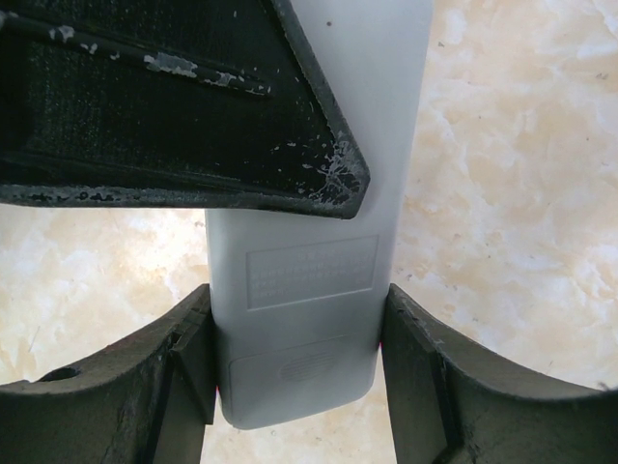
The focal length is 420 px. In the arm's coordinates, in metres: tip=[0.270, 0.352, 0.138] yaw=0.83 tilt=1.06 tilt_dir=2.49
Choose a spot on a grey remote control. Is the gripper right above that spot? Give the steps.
Grey remote control: pixel (298, 291)
Going straight down, the gripper lands at: (300, 292)
Gap right in the picture ≈ 0.006 m
Gap up in the picture ≈ -0.002 m
Picture right, in the arm's axes = (cos(yaw), sin(yaw)) = (cos(0.83), sin(0.83)) = (0.675, 0.738)
Picture up, in the arm's axes = (-sin(yaw), cos(yaw)) = (-0.738, 0.675)
Move = gap right · picture right + gap up · picture up = 0.006 · (0.675, 0.738) + (-0.002) · (-0.738, 0.675) = (0.006, 0.003) m
New position = tip + move = (0.270, 0.352) + (0.006, 0.003) = (0.276, 0.355) m
Distance to move = √(0.006² + 0.003²) = 0.007 m
Lined up (within 0.02 m)? 0.007 < 0.02, so yes
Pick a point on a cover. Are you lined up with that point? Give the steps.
Cover: pixel (308, 371)
Going straight down, the gripper lands at: (300, 292)
Gap right in the picture ≈ 0.005 m
Gap up in the picture ≈ -0.025 m
Picture right, in the arm's axes = (cos(yaw), sin(yaw)) = (cos(0.83), sin(0.83)) = (0.675, 0.738)
Picture up, in the arm's axes = (-sin(yaw), cos(yaw)) = (-0.738, 0.675)
Move = gap right · picture right + gap up · picture up = 0.005 · (0.675, 0.738) + (-0.025) · (-0.738, 0.675) = (0.022, -0.013) m
New position = tip + move = (0.270, 0.352) + (0.022, -0.013) = (0.292, 0.339) m
Distance to move = √(0.022² + (-0.013)²) = 0.026 m
Lined up (within 0.02 m)? 0.026 ≥ 0.02, so no
